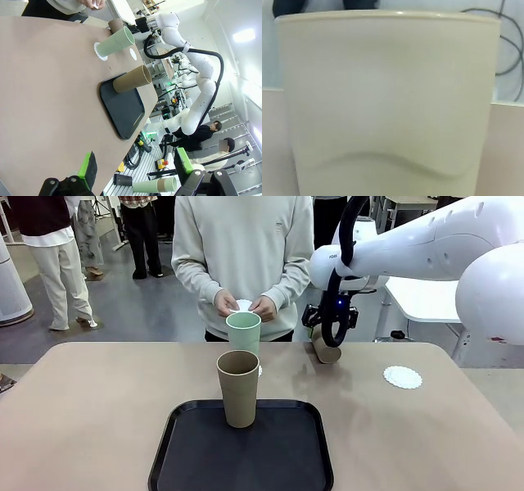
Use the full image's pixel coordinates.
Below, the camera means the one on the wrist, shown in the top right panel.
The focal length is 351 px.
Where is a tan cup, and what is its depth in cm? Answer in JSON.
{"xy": [387, 121], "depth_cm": 10.4}
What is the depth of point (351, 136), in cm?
10.8
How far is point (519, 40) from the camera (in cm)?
97.0
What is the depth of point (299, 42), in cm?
10.6
